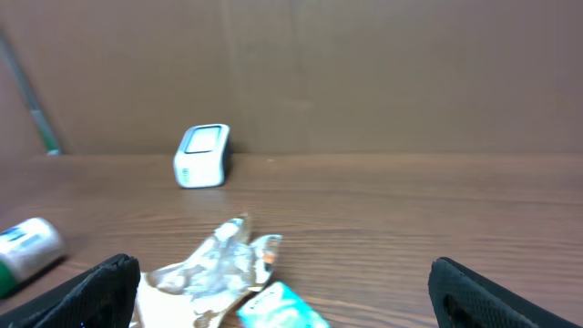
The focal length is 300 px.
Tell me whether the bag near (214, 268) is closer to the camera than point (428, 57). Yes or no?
Yes.

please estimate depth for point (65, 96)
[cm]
About 81.2 centimetres from the camera.

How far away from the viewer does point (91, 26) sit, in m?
I'd estimate 0.685 metres.

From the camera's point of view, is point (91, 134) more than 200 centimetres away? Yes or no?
No.

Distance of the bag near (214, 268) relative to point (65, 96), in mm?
They're about 786 millimetres apart.

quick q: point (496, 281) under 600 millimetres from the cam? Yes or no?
Yes.

